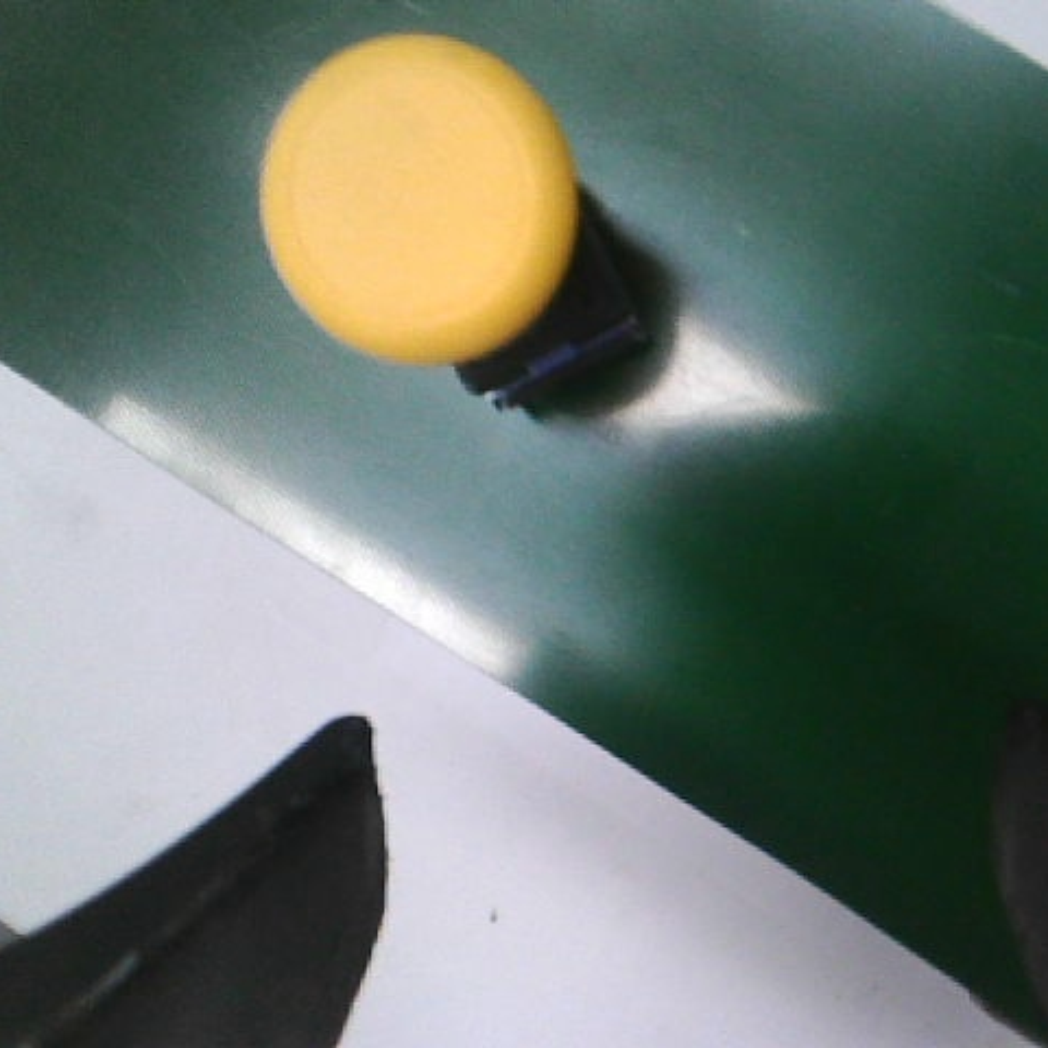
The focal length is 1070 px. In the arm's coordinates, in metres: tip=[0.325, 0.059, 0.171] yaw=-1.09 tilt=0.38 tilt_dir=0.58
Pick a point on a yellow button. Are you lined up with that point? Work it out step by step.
Yellow button: at (418, 175)
Going straight down, the gripper lands at: (727, 678)
Gap right in the image: about -0.034 m
Gap up in the image: about 0.072 m
Image right, in the arm's axes = (cos(yaw), sin(yaw)) = (cos(-1.09), sin(-1.09)) = (0.462, -0.887)
Image up, in the arm's axes = (-sin(yaw), cos(yaw)) = (0.887, 0.462)
Move = gap right * image right + gap up * image up = -0.034 * (0.462, -0.887) + 0.072 * (0.887, 0.462) = (0.048, 0.063) m
Target = tip + move = (0.325, 0.059) + (0.048, 0.063) = (0.373, 0.122) m
Length of the move = sqrt(0.048^2 + 0.063^2) = 0.079 m
Lined up (within 0.02 m)? 0.079 >= 0.02, so no
